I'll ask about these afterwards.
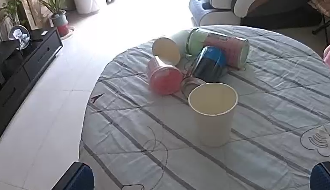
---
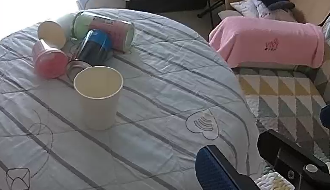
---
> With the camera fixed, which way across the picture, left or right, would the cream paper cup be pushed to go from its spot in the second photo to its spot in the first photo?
right
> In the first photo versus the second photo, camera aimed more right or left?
left
